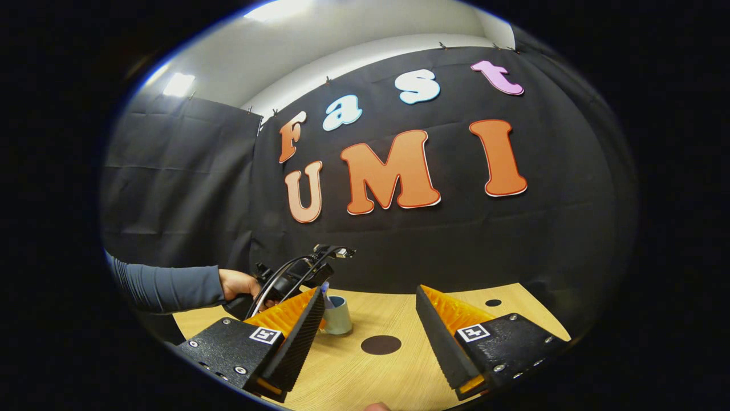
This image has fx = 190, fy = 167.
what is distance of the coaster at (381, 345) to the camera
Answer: 287 mm
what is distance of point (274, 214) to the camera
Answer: 960 mm
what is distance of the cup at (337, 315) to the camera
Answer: 338 mm
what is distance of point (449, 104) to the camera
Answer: 510 mm
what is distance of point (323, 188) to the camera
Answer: 779 mm
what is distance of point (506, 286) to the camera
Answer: 424 mm
